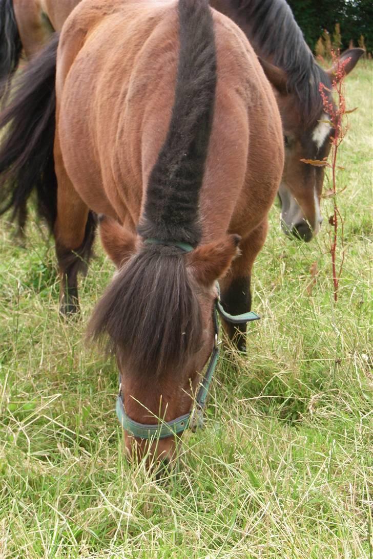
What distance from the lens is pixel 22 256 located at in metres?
5.28

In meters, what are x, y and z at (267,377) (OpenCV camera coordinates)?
(0.40, 0.48, 3.11)

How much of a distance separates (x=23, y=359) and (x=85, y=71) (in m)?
1.66

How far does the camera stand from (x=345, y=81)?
510 inches

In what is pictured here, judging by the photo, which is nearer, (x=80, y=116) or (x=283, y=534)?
(x=283, y=534)

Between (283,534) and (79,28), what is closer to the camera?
(283,534)

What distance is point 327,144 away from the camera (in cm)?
491

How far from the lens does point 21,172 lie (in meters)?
4.27

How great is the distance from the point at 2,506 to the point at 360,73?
45.7 feet

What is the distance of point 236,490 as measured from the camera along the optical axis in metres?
2.20

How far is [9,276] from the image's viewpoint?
4734mm

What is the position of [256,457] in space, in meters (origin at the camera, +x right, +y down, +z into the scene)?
(0.27, 0.68, 2.43)

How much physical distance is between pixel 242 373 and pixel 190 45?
5.16 ft

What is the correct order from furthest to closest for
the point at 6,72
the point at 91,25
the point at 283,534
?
the point at 6,72 > the point at 91,25 > the point at 283,534

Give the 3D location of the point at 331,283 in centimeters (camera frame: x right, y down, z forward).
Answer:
(90, 2, 395)

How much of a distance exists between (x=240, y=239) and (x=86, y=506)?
3.71 feet

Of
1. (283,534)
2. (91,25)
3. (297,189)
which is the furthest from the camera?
(297,189)

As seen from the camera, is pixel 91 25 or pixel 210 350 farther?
pixel 91 25

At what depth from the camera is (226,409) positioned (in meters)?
2.91

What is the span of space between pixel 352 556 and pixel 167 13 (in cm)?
241

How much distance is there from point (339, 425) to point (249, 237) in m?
0.99

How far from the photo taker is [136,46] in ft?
10.1

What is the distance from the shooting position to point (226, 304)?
3.36 meters
